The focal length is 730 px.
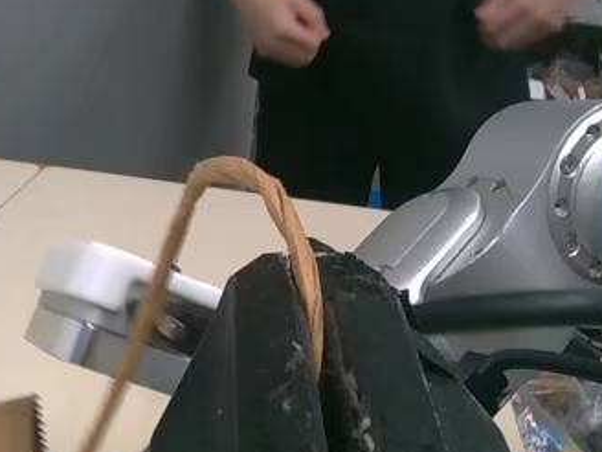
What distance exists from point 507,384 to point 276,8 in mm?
693

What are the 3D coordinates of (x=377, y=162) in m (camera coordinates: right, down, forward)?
(0.096, -0.081, 0.940)

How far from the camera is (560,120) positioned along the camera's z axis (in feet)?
0.723

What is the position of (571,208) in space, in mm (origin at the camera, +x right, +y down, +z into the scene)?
(76, -5, 211)

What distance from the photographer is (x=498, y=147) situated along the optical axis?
0.772 ft

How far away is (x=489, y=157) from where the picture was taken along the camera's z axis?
9.31 inches

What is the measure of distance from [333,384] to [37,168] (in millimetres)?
612

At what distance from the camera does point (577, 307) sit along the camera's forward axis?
0.565 ft

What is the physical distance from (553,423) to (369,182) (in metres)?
0.601

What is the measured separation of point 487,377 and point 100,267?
0.103 m

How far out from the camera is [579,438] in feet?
4.145

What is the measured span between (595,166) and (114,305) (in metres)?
0.141

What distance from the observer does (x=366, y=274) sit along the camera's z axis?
3.28 inches

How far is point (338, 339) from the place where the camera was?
7.2 cm

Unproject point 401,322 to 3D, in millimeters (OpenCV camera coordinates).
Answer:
(10, 10, 75)

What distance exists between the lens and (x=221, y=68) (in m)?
1.009

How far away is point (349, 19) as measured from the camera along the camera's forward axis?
33.61 inches
